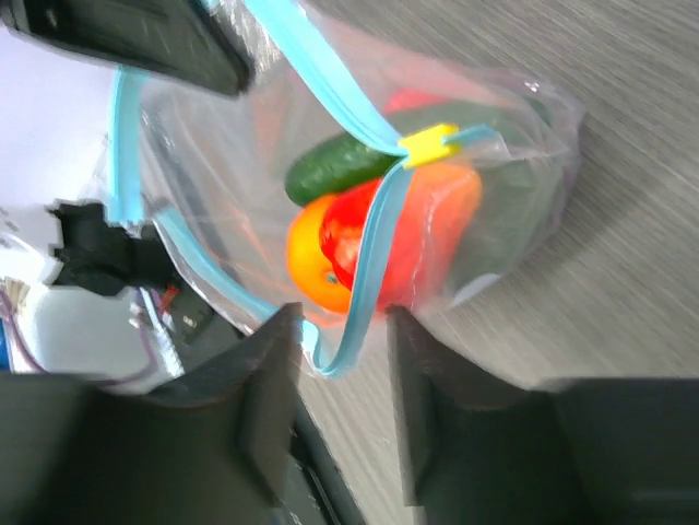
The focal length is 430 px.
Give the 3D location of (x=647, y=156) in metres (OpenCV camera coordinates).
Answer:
(0.182, -0.064, 0.260)

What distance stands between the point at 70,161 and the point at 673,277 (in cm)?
81.0

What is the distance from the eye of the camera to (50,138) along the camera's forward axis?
656 mm

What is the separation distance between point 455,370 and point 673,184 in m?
0.24

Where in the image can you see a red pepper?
[356, 231]

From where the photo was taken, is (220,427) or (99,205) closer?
(220,427)

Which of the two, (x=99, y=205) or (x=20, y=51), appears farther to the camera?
(x=20, y=51)

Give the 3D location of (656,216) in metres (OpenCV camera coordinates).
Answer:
(0.183, -0.028, 0.254)

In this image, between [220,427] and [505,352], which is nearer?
[220,427]

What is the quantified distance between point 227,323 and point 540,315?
32.6cm

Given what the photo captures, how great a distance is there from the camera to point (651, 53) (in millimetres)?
264

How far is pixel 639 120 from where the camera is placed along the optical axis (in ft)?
0.87

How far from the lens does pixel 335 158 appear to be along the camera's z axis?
0.26 meters

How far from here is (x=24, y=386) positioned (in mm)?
34

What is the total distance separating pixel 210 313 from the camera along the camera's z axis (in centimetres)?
48.9

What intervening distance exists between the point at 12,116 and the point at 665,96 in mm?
770

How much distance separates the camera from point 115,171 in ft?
0.65

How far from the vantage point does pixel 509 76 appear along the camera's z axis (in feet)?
1.03
